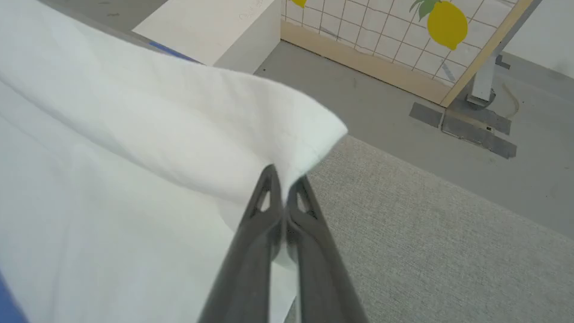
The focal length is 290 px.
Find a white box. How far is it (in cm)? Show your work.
Location: (211, 15)
Opposite edges: (168, 0), (278, 41)
Size in pixels = √((278 - 168)² + (41 - 0)²) = 117 px
Actual size ≈ 30.0 cm
Depth = focal length × actual size / size in pixels = 290 × 30.0 / 117 = 74.4 cm
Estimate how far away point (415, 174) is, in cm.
25.6
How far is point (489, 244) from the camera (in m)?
0.22
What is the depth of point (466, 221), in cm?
22.7
